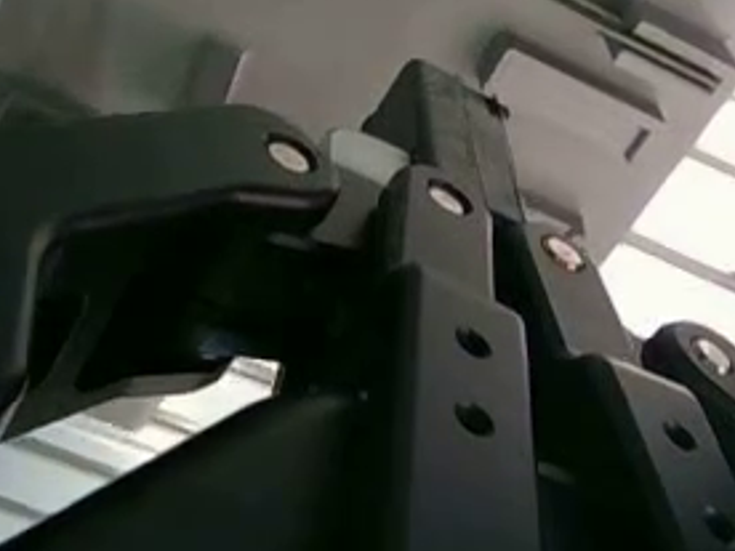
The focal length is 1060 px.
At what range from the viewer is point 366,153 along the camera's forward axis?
5.34 inches

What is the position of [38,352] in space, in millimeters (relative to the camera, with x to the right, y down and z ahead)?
(-30, 7, 98)

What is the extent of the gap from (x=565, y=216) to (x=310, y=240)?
254 mm

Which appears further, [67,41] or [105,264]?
[67,41]

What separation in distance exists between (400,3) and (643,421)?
0.237 m

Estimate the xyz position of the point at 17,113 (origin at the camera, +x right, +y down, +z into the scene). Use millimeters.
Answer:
(-111, -52, 331)

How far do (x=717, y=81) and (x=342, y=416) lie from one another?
247 mm

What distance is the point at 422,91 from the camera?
6.31 inches

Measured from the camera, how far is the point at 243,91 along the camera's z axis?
1.094 feet

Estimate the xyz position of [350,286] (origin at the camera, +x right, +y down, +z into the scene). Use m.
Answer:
(-0.002, 0.001, 0.115)

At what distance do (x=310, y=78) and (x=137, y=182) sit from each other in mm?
236

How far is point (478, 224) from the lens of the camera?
0.125 meters

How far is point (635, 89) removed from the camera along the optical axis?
12.86 inches

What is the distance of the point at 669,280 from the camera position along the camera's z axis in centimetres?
38.2

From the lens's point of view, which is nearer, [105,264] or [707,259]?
[105,264]

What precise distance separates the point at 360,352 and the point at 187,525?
0.031m

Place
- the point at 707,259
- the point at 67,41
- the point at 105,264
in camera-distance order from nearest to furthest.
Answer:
the point at 105,264, the point at 67,41, the point at 707,259

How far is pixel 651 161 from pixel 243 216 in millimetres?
259

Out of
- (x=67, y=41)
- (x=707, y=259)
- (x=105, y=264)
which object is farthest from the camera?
(x=707, y=259)

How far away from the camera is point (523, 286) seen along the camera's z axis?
0.416 ft

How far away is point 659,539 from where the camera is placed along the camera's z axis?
8.6 centimetres

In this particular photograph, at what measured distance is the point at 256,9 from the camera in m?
0.317
